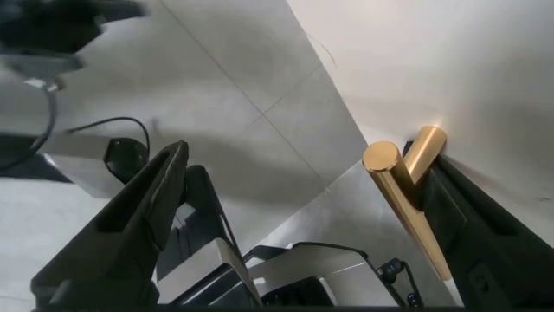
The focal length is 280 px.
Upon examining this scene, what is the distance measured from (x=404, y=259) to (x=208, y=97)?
0.634m

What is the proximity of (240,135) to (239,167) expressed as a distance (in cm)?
10.7

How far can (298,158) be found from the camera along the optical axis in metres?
0.812

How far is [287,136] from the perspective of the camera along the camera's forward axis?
75.4cm

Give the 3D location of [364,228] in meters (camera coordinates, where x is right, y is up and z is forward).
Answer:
(0.261, -0.214, 0.820)

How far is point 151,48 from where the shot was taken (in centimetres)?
54.5

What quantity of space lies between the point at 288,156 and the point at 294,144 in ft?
0.145

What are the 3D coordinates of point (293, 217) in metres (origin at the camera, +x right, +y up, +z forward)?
(0.064, -0.219, 0.984)

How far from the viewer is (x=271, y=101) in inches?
26.65

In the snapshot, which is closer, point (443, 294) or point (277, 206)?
point (443, 294)

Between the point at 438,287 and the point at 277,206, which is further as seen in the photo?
the point at 277,206

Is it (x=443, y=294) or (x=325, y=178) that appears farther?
(x=325, y=178)

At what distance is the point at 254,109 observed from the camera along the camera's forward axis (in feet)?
2.218

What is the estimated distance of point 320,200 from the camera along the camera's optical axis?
95.6cm

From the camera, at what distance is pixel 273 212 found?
3.052 feet

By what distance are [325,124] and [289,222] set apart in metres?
0.401

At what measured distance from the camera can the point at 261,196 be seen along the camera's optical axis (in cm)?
87.1

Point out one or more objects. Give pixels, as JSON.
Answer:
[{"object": "handle", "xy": [407, 199]}]
